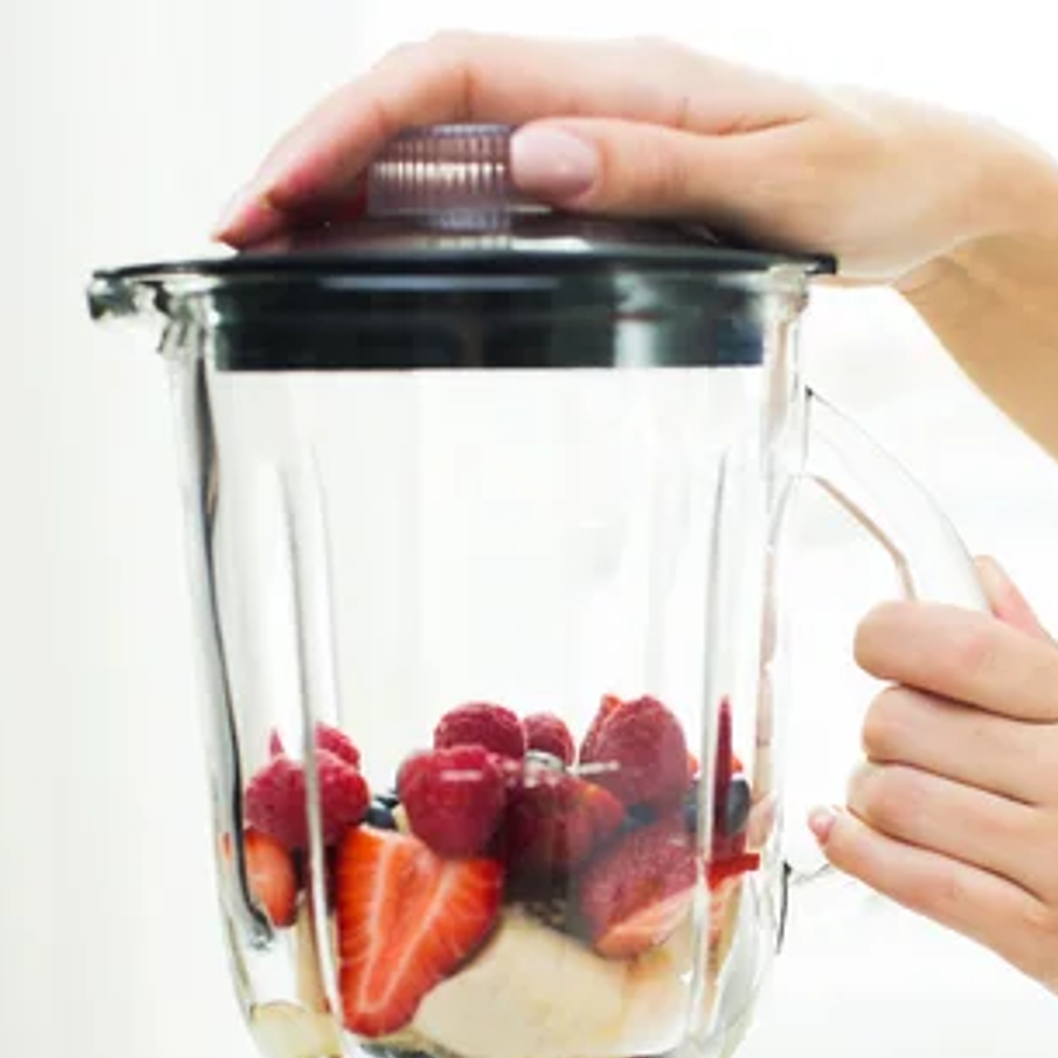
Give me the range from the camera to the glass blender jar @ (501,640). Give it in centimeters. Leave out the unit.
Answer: 74
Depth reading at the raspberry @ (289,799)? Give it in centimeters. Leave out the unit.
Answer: 72
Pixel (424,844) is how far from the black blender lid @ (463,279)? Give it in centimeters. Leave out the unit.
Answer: 13
